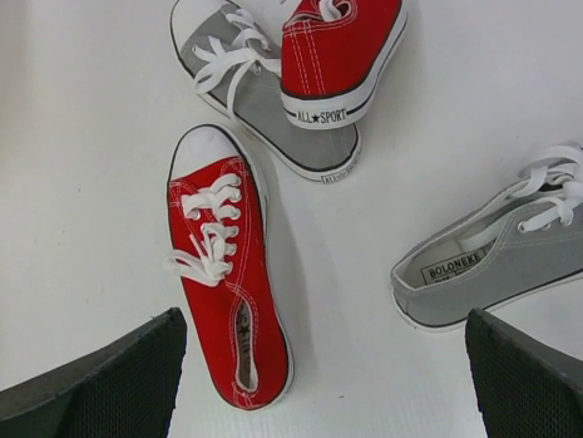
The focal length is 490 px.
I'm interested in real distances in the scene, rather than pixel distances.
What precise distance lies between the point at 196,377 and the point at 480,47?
38.3 centimetres

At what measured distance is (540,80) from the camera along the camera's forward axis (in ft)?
1.36

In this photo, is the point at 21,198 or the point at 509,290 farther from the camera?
the point at 21,198

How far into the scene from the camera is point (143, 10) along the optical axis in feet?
1.87

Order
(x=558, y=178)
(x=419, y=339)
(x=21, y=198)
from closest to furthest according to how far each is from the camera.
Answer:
(x=558, y=178), (x=419, y=339), (x=21, y=198)

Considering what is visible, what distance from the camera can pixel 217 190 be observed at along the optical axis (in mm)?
407

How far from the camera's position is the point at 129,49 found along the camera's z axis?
555 millimetres

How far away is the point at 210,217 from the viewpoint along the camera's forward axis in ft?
1.34

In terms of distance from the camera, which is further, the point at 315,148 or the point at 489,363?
the point at 315,148

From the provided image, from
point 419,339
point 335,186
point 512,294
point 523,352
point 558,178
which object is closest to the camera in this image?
point 523,352

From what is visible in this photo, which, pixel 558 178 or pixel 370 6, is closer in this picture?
pixel 558 178

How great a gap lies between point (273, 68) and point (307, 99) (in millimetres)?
81

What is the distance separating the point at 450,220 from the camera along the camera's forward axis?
395mm

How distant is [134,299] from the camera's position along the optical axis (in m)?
0.44

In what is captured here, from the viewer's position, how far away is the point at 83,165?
51.5 centimetres

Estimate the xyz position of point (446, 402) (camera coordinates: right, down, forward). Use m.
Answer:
(0.114, 0.135, 0.344)

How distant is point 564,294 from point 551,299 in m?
0.01

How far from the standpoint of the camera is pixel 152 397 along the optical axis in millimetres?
121

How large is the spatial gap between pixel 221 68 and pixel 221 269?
185mm

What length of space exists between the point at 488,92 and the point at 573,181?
148 mm

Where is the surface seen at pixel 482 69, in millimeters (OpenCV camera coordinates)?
(171, -133, 434)

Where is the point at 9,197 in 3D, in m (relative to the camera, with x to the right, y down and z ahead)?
(-0.290, -0.021, 0.526)

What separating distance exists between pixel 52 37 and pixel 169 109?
0.20 m
